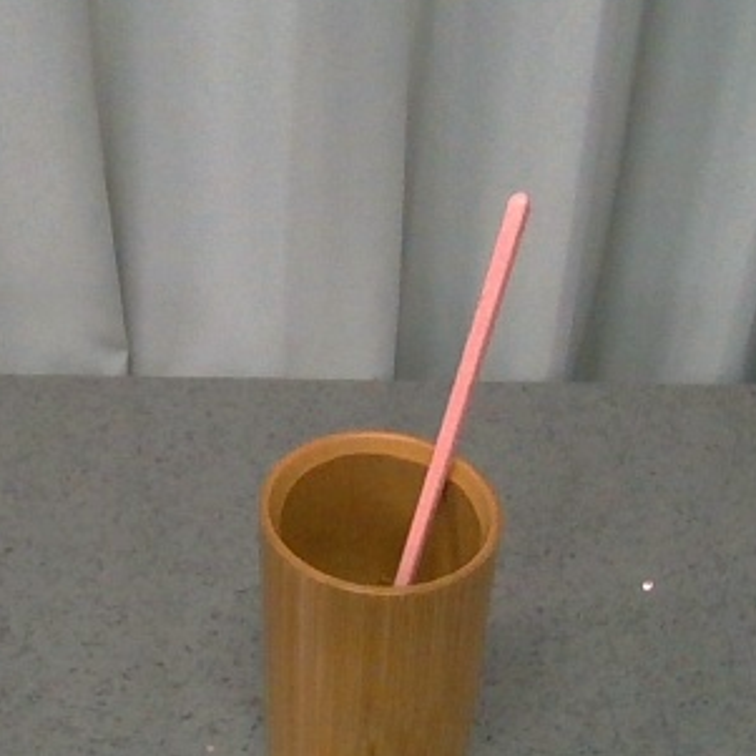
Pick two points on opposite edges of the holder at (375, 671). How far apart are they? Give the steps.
Real size ≈ 7.3 cm
Edges: (267, 634), (483, 634)
Size in pixels = 483 - 267 = 216 px
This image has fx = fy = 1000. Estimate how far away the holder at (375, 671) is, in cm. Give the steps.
Depth = focal length × real size / size in pixels = 1000 × 7.3 / 216 = 33.8 cm
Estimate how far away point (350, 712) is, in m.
0.338
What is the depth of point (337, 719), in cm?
34.2
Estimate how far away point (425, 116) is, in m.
0.592
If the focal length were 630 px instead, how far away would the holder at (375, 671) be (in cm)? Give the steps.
Depth = focal length × real size / size in pixels = 630 × 7.3 / 216 = 21.3 cm
